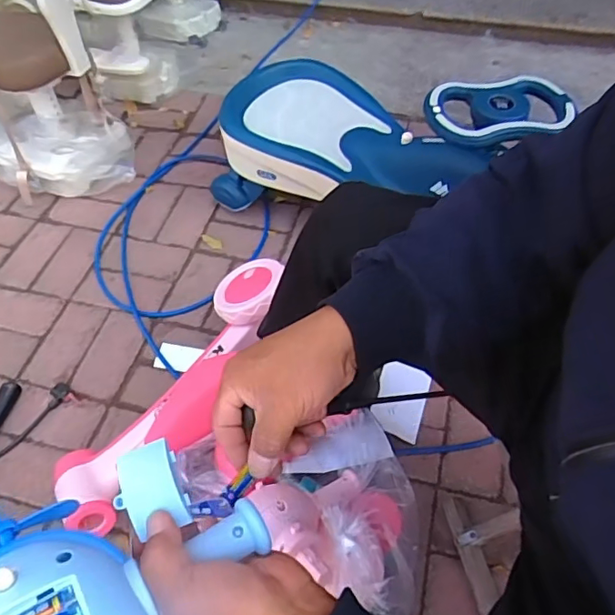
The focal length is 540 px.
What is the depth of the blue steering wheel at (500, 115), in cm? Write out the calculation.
Edge pixels: (425, 119), (575, 105)
True size ≈ 24.8 cm
Apparent size = sqrt((575 - 425)^2 + (119 - 105)^2) = 151 px
Distance = focal length * true size / apparent size = 540 * 24.8 / 151 = 88.7 cm
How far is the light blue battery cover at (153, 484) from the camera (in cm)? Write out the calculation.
Edge pixels: (149, 443), (181, 527)
True size ≈ 6.1 cm
Apparent size = sqrt((181 - 149)^2 + (527 - 443)^2) = 90 px
Distance = focal length * true size / apparent size = 540 * 6.1 / 90 = 36.6 cm
